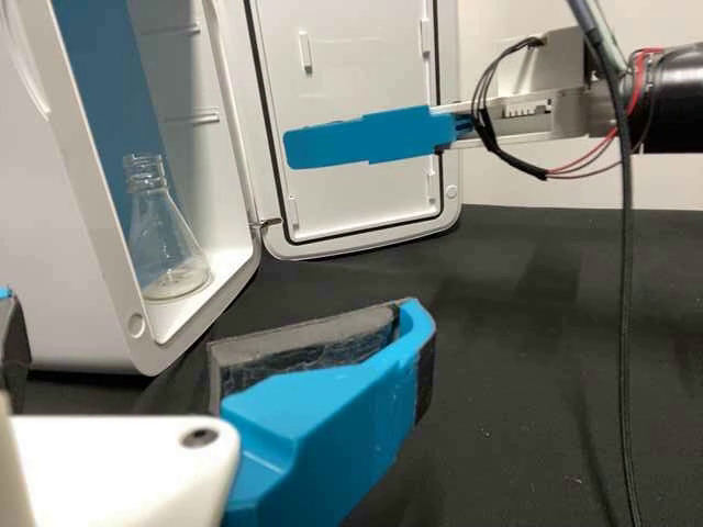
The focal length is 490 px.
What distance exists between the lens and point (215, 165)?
0.563 meters

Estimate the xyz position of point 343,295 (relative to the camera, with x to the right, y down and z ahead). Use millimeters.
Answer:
(-6, 33, 523)

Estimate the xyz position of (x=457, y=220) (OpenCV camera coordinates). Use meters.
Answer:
(0.155, -0.064, 0.700)

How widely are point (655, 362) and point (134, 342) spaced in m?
0.391

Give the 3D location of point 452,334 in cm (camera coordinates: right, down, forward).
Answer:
(9.0, 6.1, 43.0)

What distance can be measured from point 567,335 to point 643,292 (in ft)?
0.363

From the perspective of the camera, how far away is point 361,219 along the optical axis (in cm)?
62.6

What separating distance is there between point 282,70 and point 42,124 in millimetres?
287

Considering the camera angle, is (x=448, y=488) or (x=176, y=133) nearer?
(x=448, y=488)

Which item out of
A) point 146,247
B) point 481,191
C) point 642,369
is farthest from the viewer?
point 481,191

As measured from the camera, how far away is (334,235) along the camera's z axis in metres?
0.620

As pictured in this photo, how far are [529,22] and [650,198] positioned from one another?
27.5 cm

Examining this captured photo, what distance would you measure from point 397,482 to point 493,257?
0.341 meters

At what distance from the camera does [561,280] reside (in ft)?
1.635

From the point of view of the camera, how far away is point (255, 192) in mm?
574

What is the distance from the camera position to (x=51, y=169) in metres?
0.326

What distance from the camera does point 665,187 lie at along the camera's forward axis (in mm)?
637

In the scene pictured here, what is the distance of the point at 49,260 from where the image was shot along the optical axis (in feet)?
1.172

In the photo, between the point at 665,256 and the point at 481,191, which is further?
the point at 481,191

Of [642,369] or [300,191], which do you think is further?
[300,191]

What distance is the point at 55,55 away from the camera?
0.313 m

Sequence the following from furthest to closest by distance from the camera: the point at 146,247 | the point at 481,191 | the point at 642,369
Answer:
the point at 481,191 > the point at 146,247 > the point at 642,369

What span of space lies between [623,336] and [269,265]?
400 millimetres
